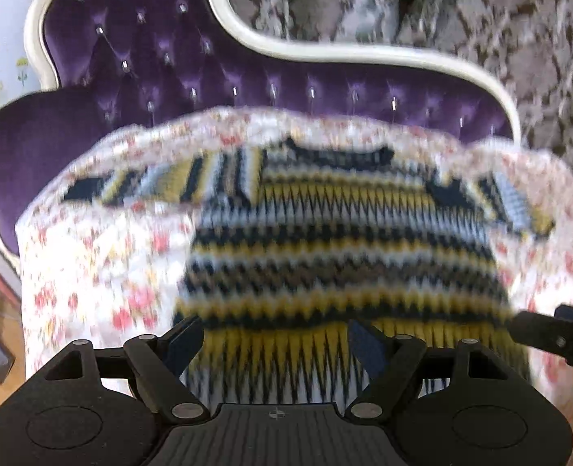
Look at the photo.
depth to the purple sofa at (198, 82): 25 in
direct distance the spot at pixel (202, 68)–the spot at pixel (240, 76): 4 in
